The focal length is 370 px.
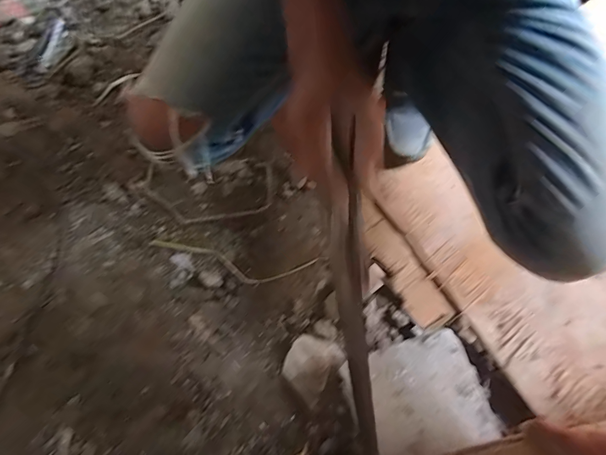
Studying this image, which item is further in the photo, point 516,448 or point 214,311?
point 214,311

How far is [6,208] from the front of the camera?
567mm

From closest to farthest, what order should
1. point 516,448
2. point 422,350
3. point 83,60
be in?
point 516,448
point 422,350
point 83,60

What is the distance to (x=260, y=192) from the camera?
2.007 ft

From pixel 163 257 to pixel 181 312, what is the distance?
0.091 m

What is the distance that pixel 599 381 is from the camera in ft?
1.625

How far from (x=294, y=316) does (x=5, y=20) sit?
704mm

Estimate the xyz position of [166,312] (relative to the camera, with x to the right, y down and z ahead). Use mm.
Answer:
(-200, 125, 535)

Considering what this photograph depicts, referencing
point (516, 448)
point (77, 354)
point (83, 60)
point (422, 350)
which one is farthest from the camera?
point (83, 60)

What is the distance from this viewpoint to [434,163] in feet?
1.986

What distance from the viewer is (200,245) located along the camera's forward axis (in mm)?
575

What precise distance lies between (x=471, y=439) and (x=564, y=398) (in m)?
0.174

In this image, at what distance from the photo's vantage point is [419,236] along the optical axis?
0.573 metres

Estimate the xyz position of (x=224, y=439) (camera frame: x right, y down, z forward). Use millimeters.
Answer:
(-98, 266, 459)

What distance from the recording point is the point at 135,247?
57.2cm

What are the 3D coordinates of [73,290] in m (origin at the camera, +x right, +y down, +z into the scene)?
(-0.341, 0.093, 0.544)

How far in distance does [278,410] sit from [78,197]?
447mm

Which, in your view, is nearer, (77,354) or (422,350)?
(422,350)

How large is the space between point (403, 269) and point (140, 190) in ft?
1.443

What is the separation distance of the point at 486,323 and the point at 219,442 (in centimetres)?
39.6

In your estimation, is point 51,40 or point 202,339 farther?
point 51,40

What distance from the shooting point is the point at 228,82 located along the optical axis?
1.258 ft

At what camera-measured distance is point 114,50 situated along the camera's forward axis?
2.158 feet
